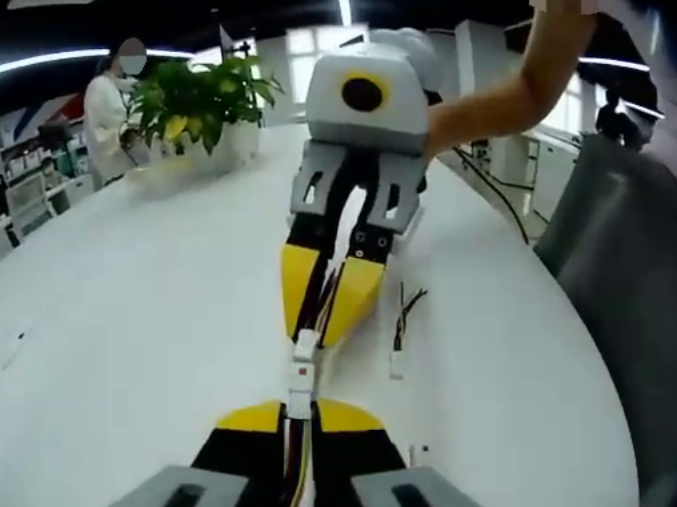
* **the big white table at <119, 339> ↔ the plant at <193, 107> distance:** 51.5 cm.
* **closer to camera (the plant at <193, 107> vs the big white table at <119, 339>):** The big white table.
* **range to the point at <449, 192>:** 44.4 cm.
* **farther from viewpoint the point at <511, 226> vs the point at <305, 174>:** The point at <511, 226>.
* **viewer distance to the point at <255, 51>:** 405.8 cm.
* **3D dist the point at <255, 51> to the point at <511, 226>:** 554.2 cm.
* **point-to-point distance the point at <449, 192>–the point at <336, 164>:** 32.9 cm.
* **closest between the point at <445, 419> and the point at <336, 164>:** The point at <445, 419>.
